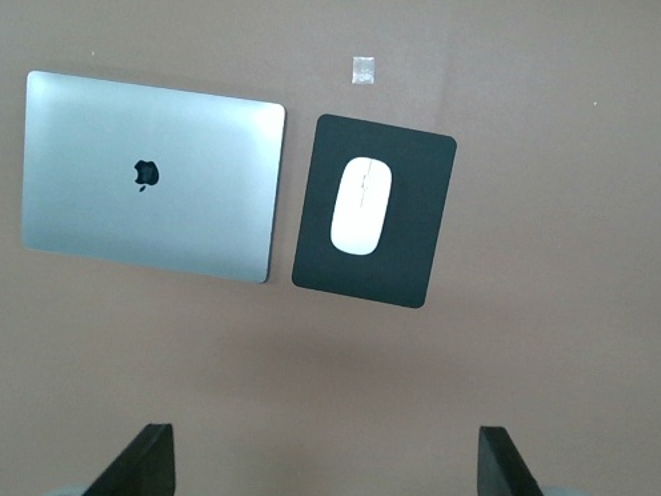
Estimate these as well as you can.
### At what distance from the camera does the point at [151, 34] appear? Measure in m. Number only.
0.598

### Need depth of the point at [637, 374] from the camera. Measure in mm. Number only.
611

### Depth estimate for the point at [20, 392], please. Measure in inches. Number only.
27.1

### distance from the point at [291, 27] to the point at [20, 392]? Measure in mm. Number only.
573

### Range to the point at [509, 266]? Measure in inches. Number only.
23.8

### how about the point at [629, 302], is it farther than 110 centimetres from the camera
No

